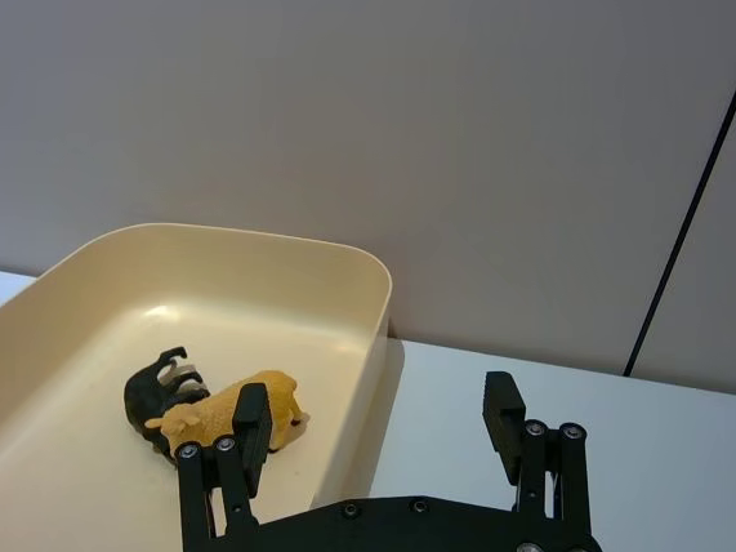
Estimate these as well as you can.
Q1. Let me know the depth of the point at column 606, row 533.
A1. The range from the camera to the point at column 606, row 533 is 28.8 centimetres.

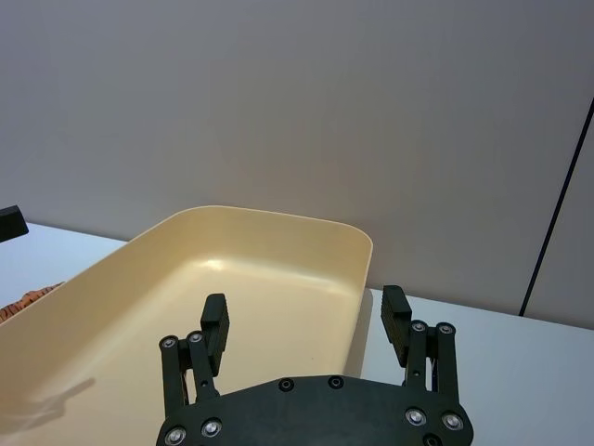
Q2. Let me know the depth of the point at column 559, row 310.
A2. The range from the camera to the point at column 559, row 310 is 39.8 centimetres.

